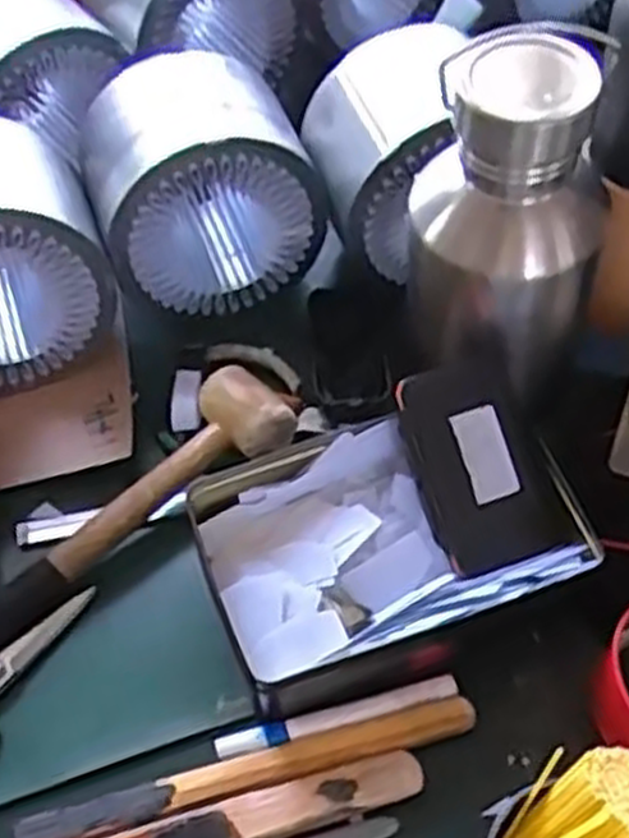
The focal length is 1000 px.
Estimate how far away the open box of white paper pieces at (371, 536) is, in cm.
59.3
